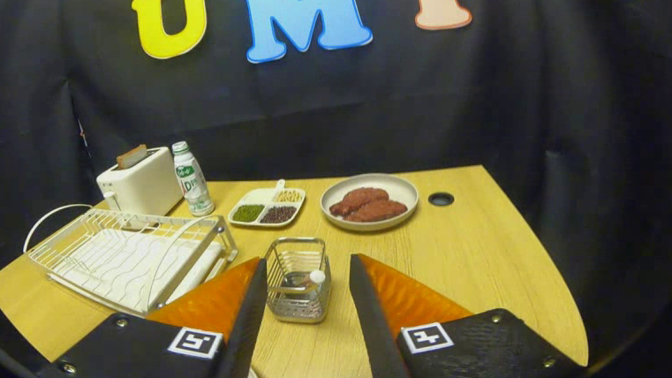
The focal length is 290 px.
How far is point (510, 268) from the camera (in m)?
0.305
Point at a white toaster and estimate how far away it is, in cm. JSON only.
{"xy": [142, 192], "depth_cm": 56.7}
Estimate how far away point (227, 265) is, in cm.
44.0
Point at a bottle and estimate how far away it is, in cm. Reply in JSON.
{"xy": [189, 174], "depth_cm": 59.6}
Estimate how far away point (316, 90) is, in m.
0.770
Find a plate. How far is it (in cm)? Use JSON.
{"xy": [401, 190], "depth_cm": 60.2}
